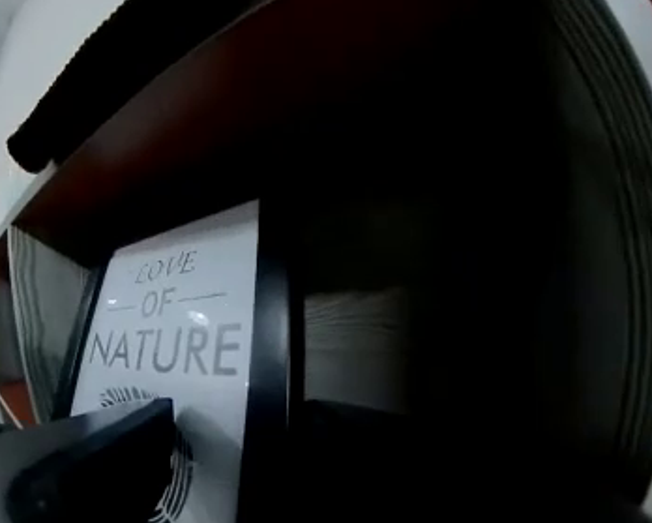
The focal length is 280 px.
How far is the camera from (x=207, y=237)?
0.122m

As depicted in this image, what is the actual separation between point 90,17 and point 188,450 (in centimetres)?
60.5

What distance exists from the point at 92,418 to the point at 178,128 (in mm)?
112

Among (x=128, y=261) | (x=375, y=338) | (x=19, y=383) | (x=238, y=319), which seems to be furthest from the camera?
(x=19, y=383)

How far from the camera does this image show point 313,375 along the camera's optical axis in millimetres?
195

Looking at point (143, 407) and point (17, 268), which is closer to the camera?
point (143, 407)

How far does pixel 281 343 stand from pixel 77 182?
0.142 m

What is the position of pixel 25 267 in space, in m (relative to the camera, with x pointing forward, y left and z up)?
(0.135, 0.224, -0.003)

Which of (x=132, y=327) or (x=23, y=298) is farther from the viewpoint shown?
(x=23, y=298)

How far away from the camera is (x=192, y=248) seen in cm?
12.1

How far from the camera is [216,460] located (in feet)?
0.285

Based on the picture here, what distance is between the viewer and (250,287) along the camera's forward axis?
0.109 meters

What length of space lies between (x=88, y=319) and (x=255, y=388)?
0.348 ft

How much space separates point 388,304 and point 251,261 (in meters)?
0.101

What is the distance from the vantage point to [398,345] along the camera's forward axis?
0.180m

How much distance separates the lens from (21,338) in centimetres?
12.6

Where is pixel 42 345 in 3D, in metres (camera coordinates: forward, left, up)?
(0.140, 0.213, -0.069)

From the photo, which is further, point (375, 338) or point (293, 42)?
point (375, 338)

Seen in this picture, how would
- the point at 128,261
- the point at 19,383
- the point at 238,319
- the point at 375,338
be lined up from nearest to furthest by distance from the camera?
the point at 238,319, the point at 128,261, the point at 375,338, the point at 19,383

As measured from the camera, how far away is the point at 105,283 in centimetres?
12.4

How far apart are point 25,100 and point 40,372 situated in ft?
2.459

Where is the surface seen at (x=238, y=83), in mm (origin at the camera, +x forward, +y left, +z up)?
(83, 26, 60)

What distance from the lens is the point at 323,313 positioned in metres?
0.194
